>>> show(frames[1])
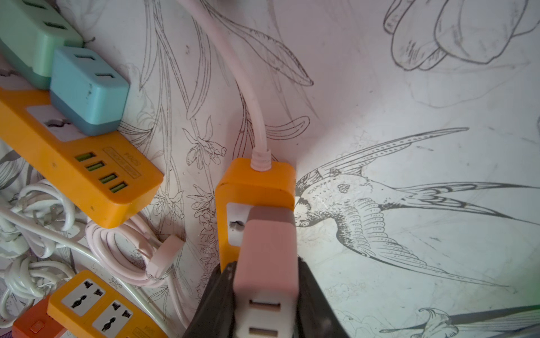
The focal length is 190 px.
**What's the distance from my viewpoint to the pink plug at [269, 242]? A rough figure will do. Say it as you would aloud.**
eight centimetres

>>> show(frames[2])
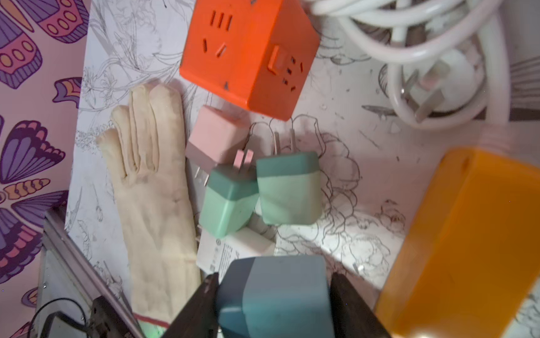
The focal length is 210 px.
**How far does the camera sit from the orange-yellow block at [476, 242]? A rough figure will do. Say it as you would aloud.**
eight centimetres

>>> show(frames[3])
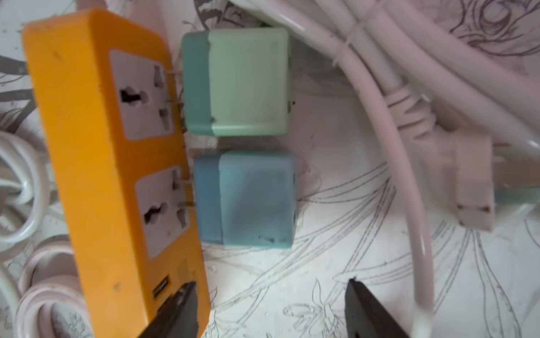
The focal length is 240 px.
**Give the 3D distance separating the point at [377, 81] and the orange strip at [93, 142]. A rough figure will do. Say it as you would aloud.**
eleven centimetres

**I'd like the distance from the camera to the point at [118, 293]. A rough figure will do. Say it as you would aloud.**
ten centimetres

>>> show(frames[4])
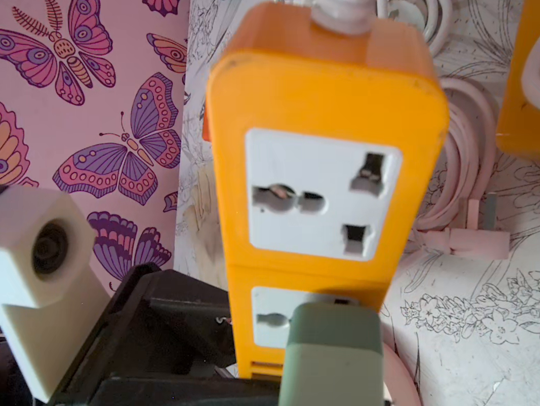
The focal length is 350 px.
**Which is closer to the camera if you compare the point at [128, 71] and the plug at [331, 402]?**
the plug at [331, 402]

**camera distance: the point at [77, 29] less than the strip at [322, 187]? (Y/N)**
N

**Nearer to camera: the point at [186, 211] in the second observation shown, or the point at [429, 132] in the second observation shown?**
the point at [429, 132] in the second observation shown

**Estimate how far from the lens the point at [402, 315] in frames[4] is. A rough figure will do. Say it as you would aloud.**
twenty-six centimetres

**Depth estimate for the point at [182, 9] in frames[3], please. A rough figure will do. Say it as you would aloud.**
twelve centimetres

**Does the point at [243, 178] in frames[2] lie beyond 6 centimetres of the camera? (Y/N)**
Y

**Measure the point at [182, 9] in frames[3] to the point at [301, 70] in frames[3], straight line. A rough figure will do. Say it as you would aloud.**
seven centimetres

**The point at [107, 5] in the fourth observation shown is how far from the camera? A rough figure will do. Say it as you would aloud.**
seventy-seven centimetres

